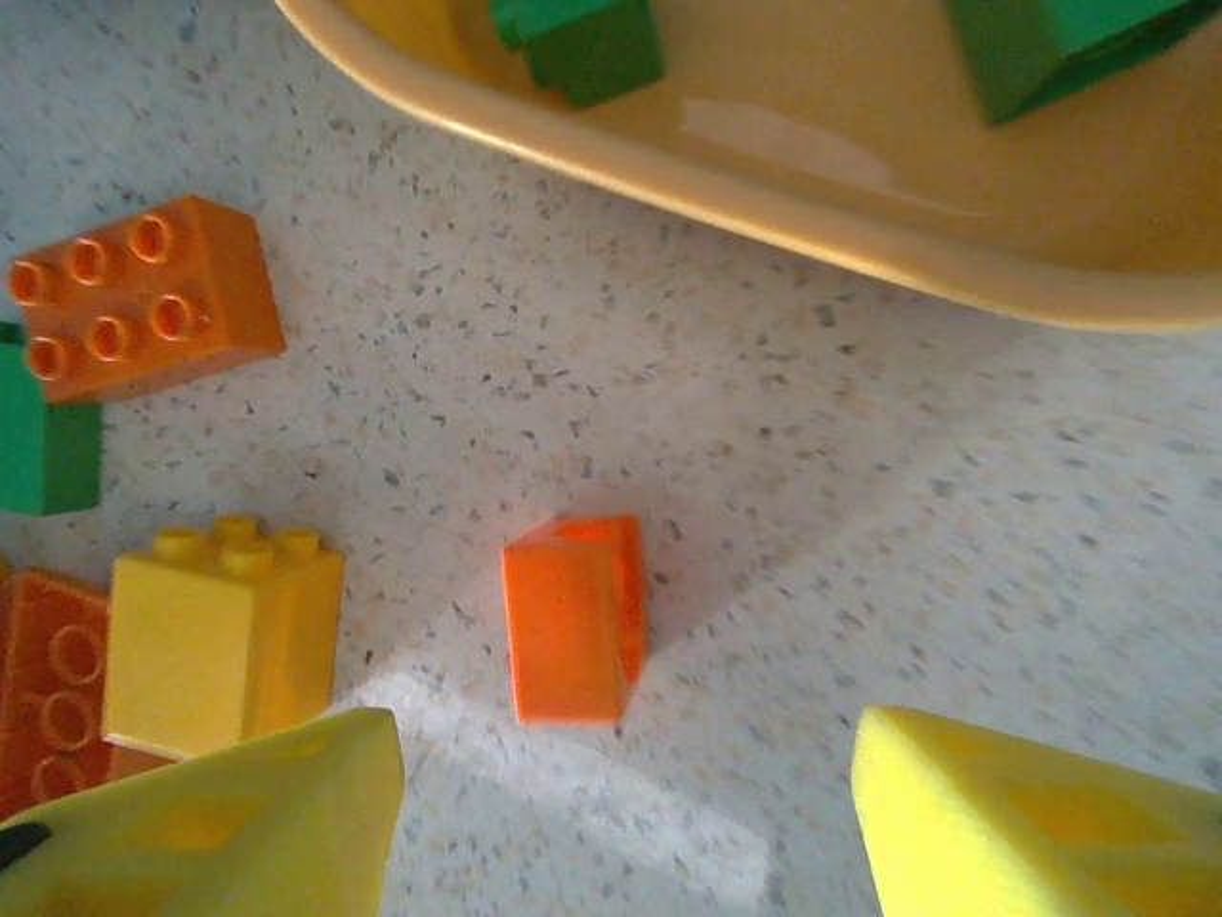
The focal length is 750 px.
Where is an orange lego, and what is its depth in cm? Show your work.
Position in the image: (155, 300)
Opposite edges: (27, 338), (264, 265)
Size in the image = √((264 − 27)² + (338 − 265)²) = 248 px
Actual size ≈ 5.2 cm
Distance = focal length × actual size / size in the image = 750 × 5.2 / 248 = 15.7 cm
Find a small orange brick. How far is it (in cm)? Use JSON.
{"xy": [52, 631], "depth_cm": 16.3}
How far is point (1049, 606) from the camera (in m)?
0.141
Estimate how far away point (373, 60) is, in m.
0.088
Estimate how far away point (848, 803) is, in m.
0.153
